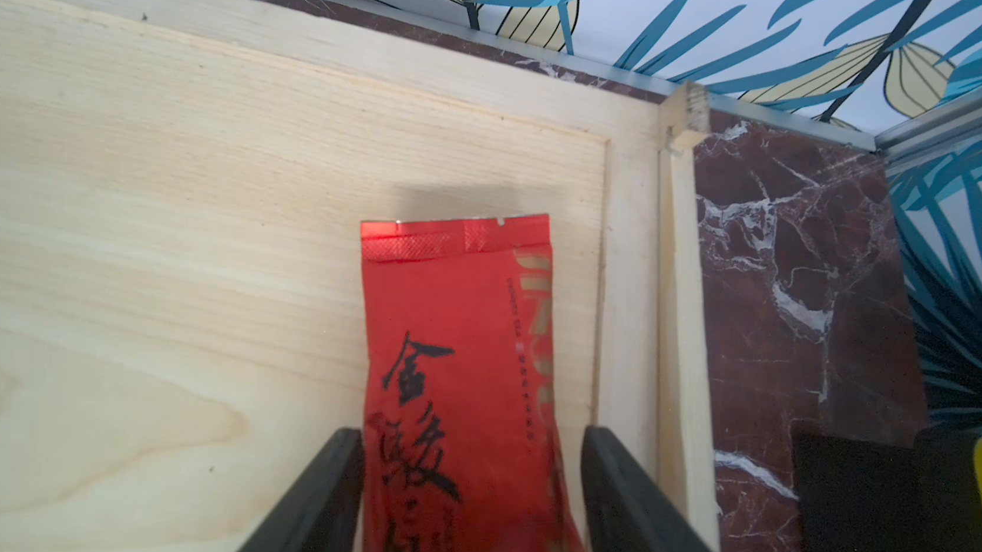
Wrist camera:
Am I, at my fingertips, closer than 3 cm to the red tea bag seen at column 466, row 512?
Yes.
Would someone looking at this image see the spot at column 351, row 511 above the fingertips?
No.
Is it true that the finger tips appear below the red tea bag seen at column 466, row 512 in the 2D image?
No.
